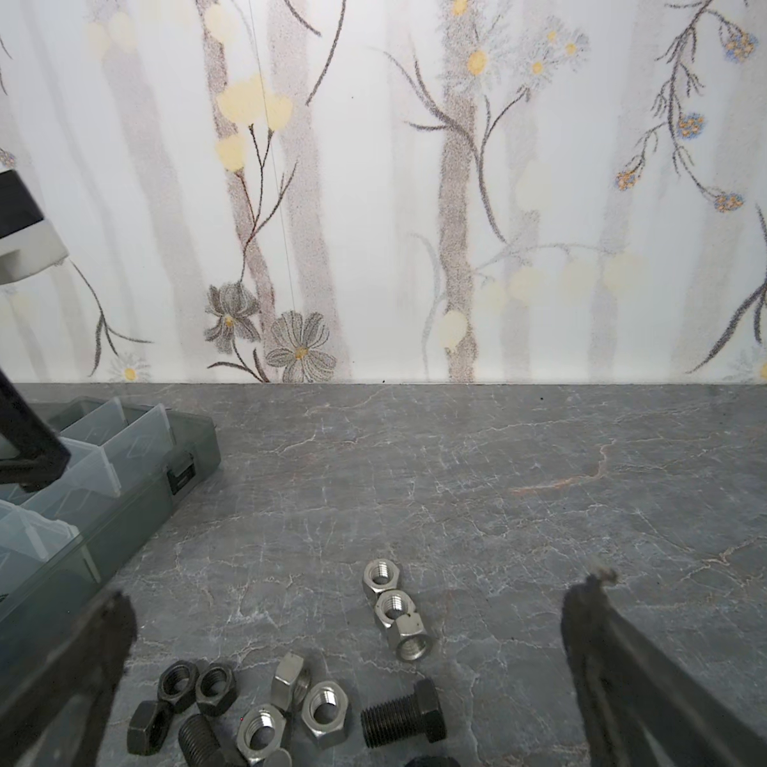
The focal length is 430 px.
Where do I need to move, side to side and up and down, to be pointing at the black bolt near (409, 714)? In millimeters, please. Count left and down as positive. [-36, +154]
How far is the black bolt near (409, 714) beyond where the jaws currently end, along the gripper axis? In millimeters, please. 61
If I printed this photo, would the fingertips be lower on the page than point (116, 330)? yes
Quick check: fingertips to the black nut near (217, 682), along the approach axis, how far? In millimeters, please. 91
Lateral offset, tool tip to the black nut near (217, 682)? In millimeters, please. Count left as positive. +73
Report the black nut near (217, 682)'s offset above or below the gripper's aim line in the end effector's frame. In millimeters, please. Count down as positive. +183
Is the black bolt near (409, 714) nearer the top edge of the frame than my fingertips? no
